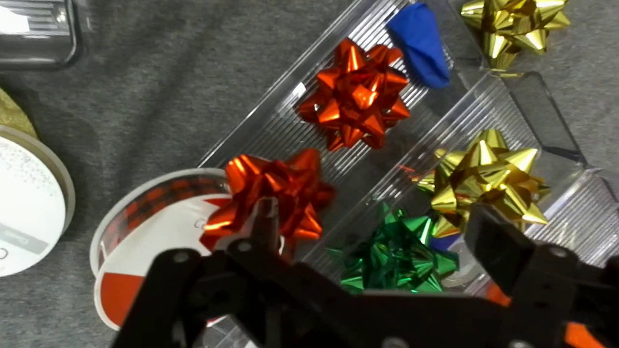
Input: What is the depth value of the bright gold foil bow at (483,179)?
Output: I'd say 192 mm.
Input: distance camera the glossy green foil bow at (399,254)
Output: About 202 mm from the camera.
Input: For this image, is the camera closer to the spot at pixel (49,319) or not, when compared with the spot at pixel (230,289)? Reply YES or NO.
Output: NO
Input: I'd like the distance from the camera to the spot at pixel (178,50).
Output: Maybe 201 mm.
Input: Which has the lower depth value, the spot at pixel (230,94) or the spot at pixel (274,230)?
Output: Looks like the spot at pixel (274,230).
